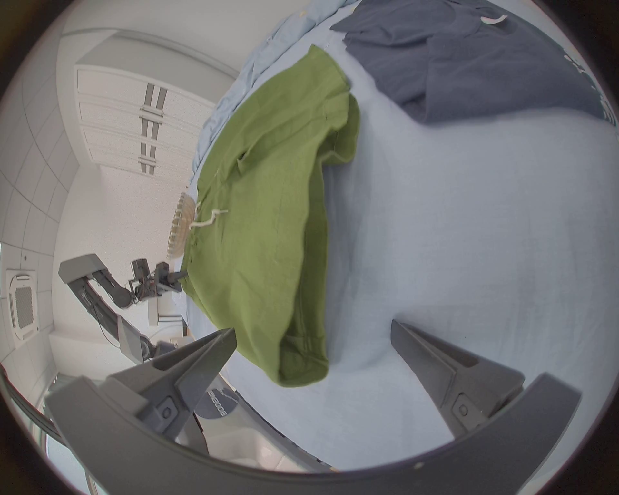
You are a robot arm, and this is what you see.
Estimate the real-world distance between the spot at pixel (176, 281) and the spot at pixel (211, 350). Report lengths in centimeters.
The distance is about 41.6 cm.
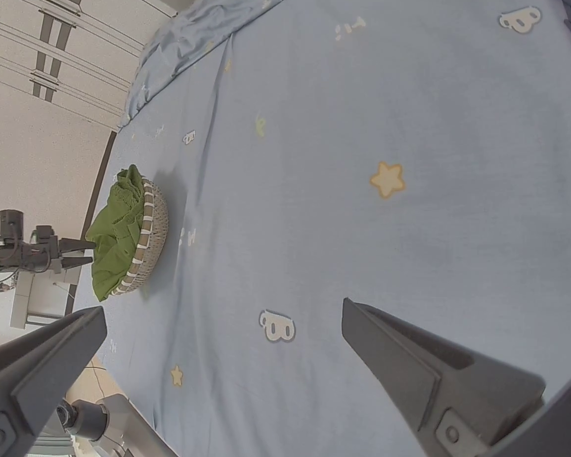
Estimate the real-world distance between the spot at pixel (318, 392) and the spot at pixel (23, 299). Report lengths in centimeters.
The distance is about 334.9 cm.
